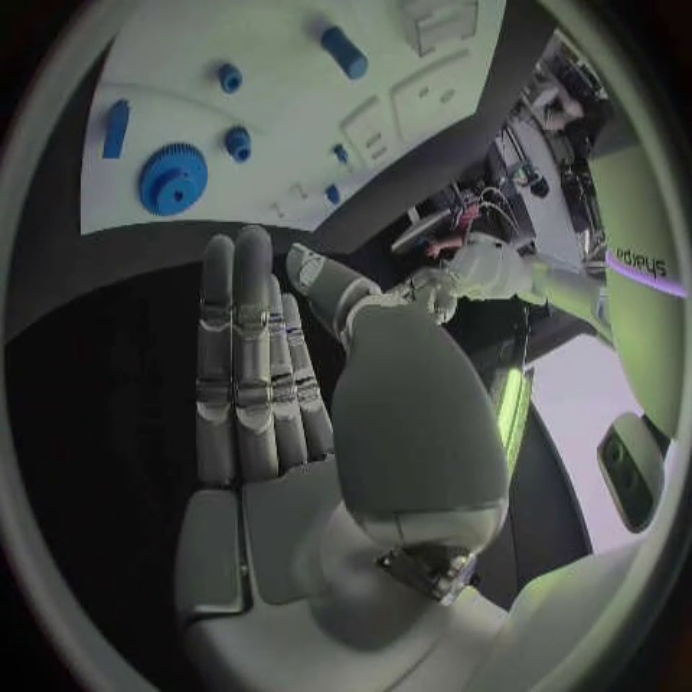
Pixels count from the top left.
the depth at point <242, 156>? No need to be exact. 12 cm
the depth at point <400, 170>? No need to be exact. 33 cm
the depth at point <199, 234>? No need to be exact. 20 cm
